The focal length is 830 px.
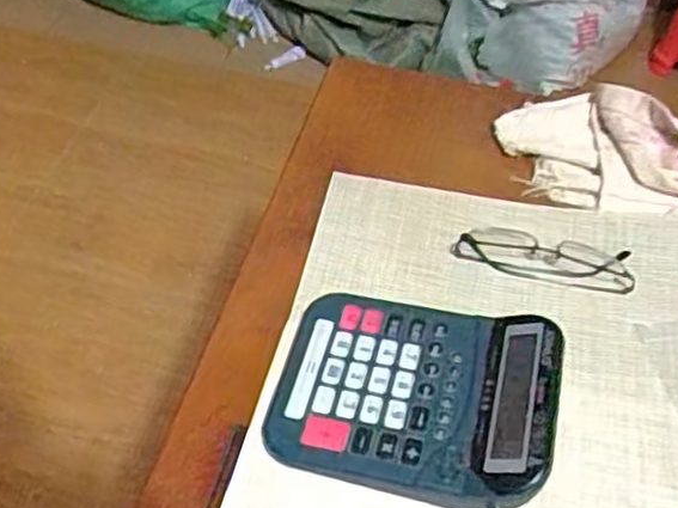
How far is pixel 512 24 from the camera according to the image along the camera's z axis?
1.785 m

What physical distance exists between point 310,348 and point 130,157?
1.287 meters

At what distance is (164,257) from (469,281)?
1043mm

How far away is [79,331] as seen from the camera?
1.455 meters

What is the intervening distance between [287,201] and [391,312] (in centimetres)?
16.2

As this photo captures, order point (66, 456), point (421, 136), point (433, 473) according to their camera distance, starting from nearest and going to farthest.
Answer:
1. point (433, 473)
2. point (421, 136)
3. point (66, 456)

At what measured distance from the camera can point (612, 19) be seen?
5.698ft

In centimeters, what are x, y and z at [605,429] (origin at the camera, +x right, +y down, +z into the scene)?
(17.4, 11.5, 54.2)

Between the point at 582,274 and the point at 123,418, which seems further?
the point at 123,418

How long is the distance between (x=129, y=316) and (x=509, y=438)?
1.100 m

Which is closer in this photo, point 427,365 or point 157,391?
point 427,365

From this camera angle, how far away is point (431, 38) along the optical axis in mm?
1828

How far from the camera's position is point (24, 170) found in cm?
167.8

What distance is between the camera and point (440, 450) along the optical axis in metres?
0.505

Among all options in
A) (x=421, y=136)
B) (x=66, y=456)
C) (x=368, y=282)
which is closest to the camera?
(x=368, y=282)

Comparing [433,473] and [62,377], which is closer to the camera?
[433,473]

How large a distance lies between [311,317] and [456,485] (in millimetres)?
157

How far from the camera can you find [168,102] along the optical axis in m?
1.870

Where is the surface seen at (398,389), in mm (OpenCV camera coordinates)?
(39, 88, 539)

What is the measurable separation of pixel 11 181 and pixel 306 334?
50.41 inches

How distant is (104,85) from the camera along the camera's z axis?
1.888 metres

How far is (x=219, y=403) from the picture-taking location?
550 mm

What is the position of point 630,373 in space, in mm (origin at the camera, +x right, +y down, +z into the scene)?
(201, 82, 572)
